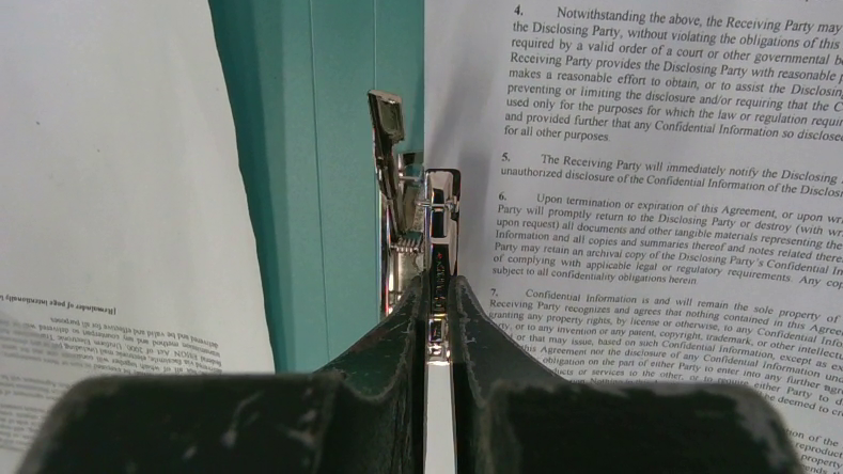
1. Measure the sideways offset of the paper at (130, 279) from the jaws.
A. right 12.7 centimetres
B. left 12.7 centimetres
B. left 12.7 centimetres
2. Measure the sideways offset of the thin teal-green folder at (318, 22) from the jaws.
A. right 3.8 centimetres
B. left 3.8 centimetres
B. left 3.8 centimetres
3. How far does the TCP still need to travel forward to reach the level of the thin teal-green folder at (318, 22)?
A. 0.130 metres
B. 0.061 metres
B. 0.061 metres
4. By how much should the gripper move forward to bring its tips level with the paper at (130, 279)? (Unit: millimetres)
21 millimetres
